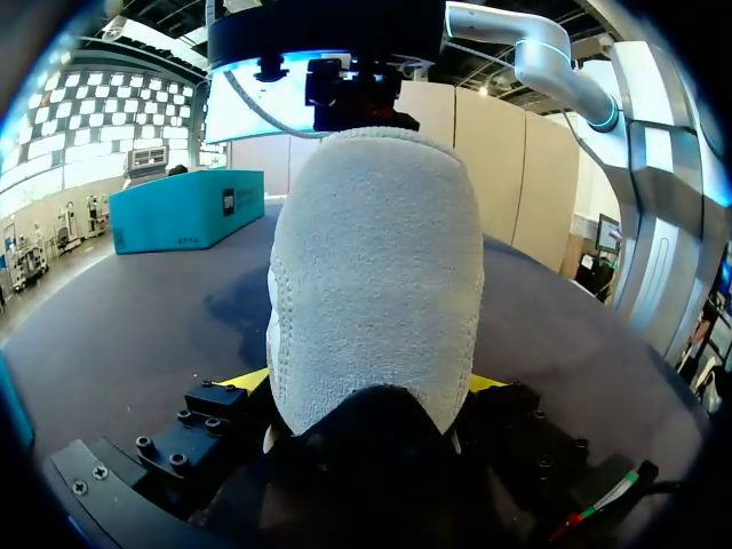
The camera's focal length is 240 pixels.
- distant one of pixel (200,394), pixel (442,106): Pixel (442,106)
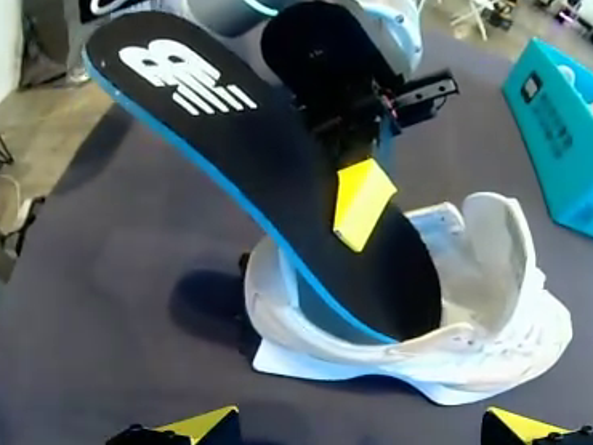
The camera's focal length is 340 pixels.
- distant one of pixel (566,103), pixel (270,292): Pixel (566,103)
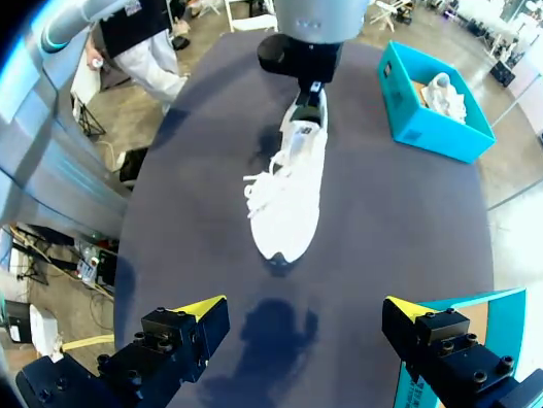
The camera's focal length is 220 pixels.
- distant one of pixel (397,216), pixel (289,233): Pixel (397,216)
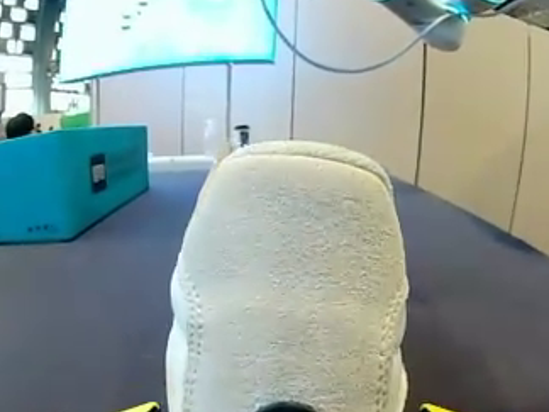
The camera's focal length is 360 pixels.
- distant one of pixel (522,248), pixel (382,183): Pixel (522,248)
